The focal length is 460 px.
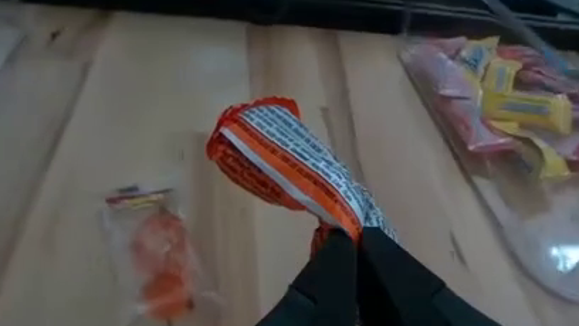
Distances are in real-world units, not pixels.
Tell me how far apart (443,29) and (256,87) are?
0.540ft

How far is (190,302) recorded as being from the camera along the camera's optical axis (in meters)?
0.17

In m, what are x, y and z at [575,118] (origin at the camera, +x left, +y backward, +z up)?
(-0.175, -0.278, 0.027)

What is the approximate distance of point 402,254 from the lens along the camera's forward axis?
0.09 metres

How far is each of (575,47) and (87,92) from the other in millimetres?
382

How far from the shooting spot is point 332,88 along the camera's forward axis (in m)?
0.29

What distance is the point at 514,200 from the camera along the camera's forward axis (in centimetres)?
23.5

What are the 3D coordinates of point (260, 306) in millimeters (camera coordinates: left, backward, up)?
(11, -173, -54)

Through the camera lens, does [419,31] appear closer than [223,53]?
No

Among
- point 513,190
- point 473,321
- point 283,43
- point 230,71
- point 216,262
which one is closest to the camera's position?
point 473,321

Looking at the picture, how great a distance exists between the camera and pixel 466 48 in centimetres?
31.9

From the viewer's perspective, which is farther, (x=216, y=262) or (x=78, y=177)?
(x=78, y=177)

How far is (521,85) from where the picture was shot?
30.2 cm

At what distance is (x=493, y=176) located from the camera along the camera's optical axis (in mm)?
246

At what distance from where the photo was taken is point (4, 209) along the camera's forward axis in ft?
0.63

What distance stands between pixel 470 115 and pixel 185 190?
0.532ft

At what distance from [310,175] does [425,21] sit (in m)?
0.28

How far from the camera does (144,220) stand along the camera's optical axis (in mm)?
196

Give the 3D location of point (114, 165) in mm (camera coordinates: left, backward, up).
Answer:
(82, -218, -1)

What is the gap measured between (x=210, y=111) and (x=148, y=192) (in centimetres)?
6.8

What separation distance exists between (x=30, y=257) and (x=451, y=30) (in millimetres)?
316

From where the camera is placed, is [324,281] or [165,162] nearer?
[324,281]

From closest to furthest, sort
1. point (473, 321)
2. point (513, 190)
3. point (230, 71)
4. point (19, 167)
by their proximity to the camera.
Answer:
point (473, 321) → point (19, 167) → point (513, 190) → point (230, 71)
